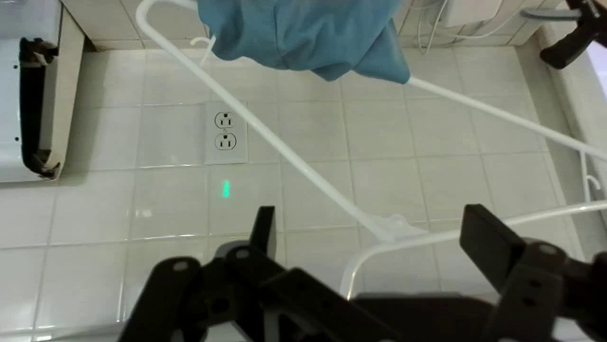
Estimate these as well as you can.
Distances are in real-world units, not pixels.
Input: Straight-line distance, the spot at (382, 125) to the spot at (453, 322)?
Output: ~0.56 m
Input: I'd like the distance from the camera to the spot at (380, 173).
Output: ~0.60 m
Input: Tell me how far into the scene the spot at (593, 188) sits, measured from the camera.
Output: ~0.60 m
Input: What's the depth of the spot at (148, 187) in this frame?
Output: ~0.56 m
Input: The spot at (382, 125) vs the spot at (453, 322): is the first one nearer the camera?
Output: no
